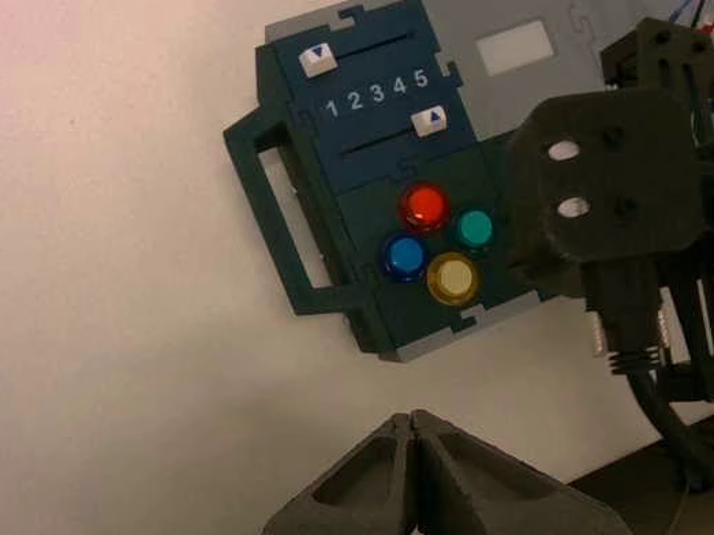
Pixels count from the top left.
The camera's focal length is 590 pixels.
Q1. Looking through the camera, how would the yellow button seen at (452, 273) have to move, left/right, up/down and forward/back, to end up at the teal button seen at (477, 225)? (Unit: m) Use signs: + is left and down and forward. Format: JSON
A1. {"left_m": -0.015, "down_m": -0.029, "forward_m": 0.002}

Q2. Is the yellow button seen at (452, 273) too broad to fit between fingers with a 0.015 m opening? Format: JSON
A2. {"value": true}

